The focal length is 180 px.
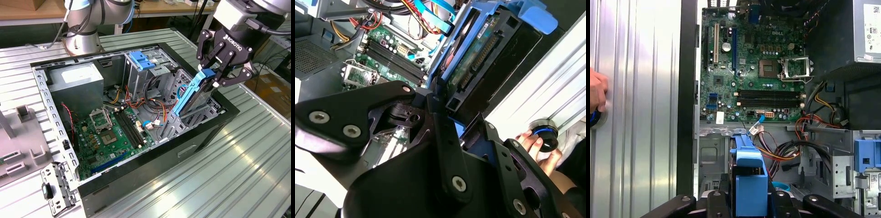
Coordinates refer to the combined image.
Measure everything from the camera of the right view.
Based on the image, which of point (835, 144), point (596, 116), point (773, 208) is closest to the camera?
point (773, 208)

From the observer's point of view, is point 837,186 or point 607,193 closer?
point 837,186

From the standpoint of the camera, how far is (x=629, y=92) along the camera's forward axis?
386mm

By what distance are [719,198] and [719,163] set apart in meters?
0.298

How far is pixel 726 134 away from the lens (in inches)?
9.71

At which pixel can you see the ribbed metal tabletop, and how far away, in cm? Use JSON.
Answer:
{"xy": [639, 113], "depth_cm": 38.6}

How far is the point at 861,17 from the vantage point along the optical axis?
278mm

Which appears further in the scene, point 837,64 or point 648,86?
point 648,86

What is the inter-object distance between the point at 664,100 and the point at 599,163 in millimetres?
186

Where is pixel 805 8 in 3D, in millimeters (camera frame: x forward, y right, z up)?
(341, 135, 197)

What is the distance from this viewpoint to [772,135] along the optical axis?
408 millimetres

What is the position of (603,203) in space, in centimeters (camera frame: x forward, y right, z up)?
(36.8, -27.3, -19.1)

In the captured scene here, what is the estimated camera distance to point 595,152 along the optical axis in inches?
14.62

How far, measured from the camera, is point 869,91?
35.6cm

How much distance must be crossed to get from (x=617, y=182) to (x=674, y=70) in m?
0.267

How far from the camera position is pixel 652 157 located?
38.5 cm

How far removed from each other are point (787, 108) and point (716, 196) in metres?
0.320

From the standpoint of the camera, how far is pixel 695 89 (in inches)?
9.15
